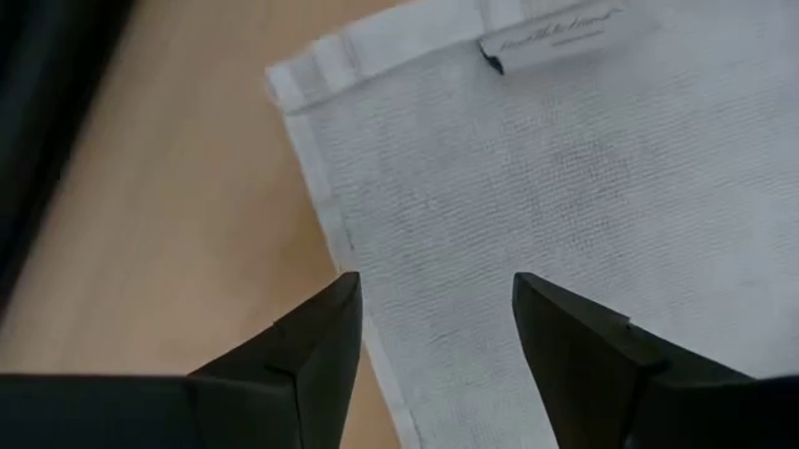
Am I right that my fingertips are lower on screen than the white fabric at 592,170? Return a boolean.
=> True
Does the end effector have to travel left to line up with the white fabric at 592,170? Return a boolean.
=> False
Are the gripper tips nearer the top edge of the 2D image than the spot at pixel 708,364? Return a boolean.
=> True
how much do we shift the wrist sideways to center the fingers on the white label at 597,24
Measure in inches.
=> 1.8in right
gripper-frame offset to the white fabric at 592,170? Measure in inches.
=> 1.9in right, 1.2in up and 0.9in forward
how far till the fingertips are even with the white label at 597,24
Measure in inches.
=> 1.2in
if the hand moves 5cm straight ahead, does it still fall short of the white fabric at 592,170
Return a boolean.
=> False
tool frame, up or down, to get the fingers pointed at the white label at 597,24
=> Up
